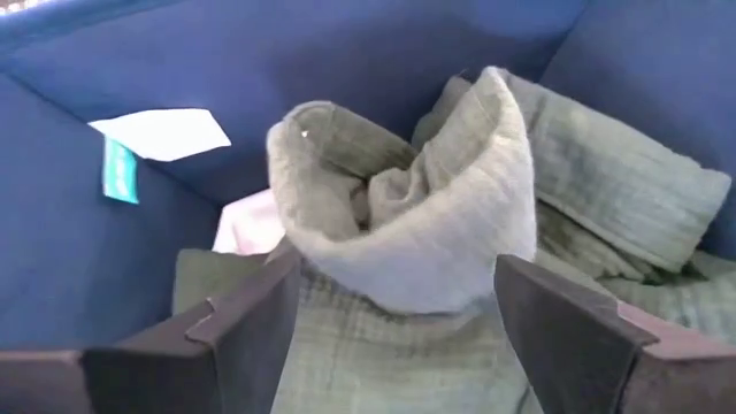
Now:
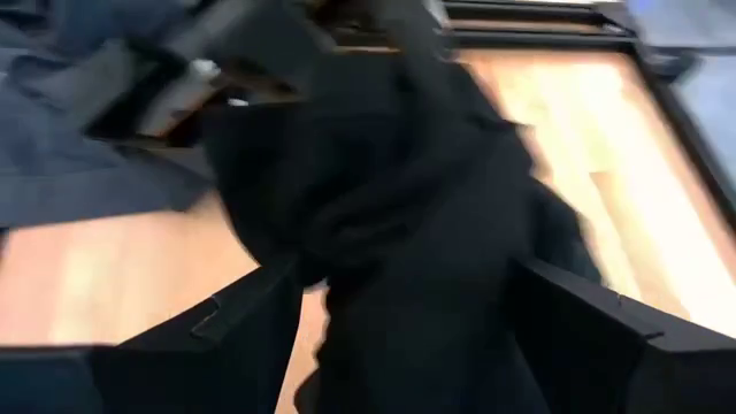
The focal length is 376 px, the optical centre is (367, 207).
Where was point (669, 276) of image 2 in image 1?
out of view
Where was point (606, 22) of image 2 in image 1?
out of view
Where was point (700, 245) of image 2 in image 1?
out of view
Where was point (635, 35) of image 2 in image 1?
out of view
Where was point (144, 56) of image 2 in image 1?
moved
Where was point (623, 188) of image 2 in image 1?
out of view
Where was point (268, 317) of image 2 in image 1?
on the gripper
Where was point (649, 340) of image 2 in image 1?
on the gripper
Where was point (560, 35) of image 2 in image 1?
out of view
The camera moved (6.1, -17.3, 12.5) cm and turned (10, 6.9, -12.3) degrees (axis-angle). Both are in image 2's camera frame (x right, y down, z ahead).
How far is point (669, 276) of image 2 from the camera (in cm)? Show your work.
Match in image 1: out of view, so can't triangulate
Estimated depth ≈ 37.6 cm
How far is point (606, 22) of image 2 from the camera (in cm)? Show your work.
Match in image 1: out of view, so can't triangulate
Estimated depth ≈ 53.0 cm
